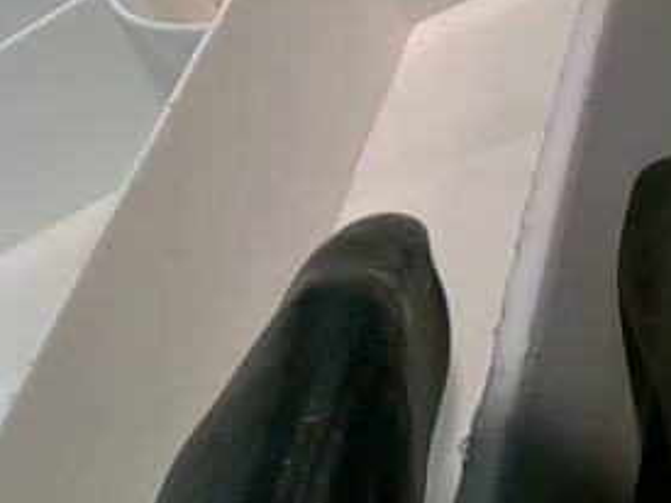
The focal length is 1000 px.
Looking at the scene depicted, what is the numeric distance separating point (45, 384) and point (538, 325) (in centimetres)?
5.7

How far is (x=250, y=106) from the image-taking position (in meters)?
0.142

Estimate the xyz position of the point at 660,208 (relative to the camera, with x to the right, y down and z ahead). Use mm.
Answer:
(29, -4, 86)

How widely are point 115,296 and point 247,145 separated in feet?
0.105

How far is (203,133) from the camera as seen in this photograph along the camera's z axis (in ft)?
0.440

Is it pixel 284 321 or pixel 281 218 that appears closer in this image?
pixel 284 321

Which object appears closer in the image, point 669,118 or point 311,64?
point 669,118

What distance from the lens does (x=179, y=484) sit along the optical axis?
0.230ft

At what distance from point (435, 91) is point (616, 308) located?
0.074 meters

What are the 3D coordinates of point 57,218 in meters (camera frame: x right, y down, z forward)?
(-0.052, -0.007, 0.193)

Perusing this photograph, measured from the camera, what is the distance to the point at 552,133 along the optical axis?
9.0cm

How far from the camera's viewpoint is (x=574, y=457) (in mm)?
86

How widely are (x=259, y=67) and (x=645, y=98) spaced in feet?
0.204

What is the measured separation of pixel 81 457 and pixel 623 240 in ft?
0.205

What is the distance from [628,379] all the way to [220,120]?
68mm

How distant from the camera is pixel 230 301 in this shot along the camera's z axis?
13.2cm

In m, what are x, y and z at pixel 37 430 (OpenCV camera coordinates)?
(-0.031, 0.019, 0.111)

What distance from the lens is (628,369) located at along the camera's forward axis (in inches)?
3.68

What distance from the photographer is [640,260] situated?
8.6 cm

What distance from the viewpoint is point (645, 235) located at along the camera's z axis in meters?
0.086
